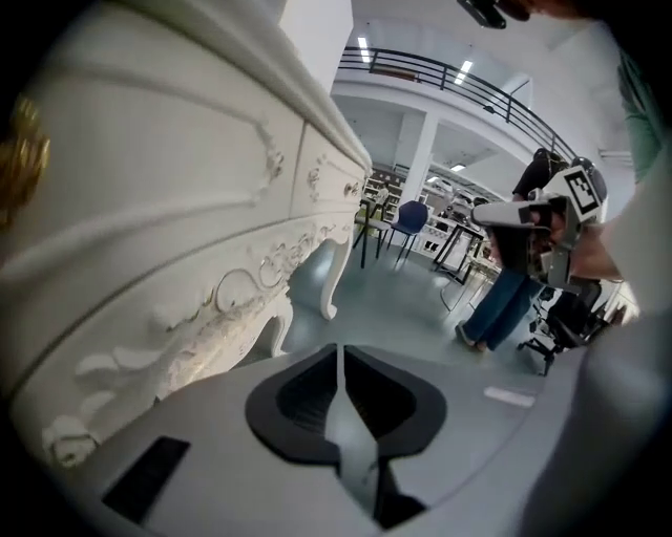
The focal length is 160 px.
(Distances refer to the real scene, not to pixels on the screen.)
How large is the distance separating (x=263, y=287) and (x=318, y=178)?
0.493 feet

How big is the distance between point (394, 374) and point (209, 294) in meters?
0.118

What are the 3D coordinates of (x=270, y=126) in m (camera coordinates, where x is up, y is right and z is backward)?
(0.098, -0.046, -0.084)

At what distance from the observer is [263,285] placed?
15.6cm

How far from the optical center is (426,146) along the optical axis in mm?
1854

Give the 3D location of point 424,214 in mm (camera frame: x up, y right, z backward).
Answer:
(705, 1166, -1885)

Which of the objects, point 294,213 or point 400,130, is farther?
point 400,130

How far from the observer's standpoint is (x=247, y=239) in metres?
0.111

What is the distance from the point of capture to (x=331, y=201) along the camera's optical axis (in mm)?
263

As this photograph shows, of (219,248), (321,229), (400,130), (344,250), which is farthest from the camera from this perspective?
(400,130)

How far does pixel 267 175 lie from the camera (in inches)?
4.12

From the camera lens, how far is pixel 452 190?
2019 mm

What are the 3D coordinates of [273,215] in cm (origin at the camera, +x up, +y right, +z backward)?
(4.7, -5.6, -13.3)

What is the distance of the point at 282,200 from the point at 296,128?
67 millimetres

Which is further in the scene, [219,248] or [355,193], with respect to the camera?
[355,193]

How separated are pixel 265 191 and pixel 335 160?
160 mm

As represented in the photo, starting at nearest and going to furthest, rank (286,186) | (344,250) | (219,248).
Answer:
(219,248)
(286,186)
(344,250)

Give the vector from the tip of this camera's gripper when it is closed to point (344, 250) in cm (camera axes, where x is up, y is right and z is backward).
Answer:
(13.0, 2.9, -57.1)

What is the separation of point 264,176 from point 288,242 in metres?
0.083

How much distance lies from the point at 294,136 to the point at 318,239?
0.166m

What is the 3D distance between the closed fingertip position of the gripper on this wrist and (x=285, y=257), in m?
0.118

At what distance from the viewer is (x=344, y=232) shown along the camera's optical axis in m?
0.433

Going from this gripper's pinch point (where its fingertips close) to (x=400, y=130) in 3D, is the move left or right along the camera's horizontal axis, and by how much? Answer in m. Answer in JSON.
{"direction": "right", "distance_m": 1.275}

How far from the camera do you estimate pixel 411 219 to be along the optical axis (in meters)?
1.962

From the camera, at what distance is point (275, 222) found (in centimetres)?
14.0

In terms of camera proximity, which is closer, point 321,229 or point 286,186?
point 286,186
